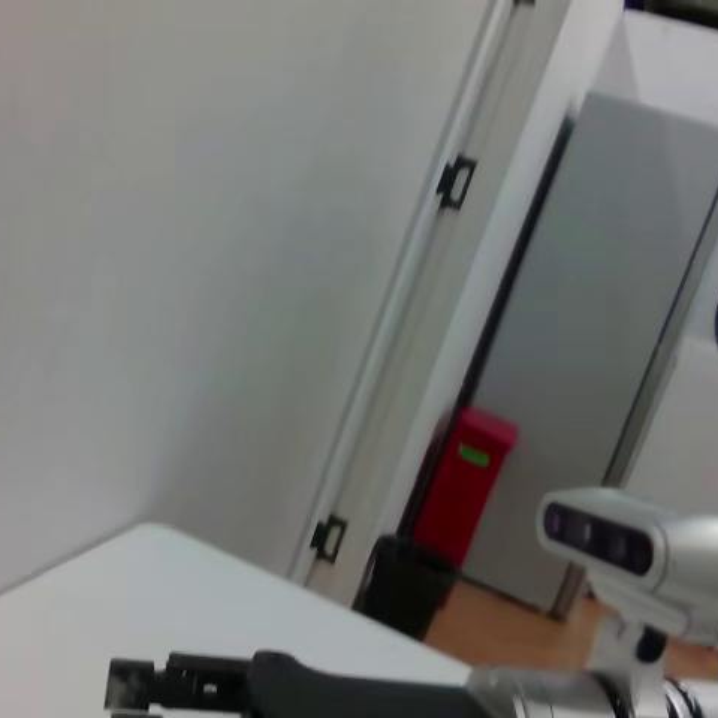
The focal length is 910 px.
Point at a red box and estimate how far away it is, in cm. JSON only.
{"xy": [482, 440], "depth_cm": 266.5}
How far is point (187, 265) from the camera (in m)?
0.661
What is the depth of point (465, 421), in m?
2.687
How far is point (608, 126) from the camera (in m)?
2.674
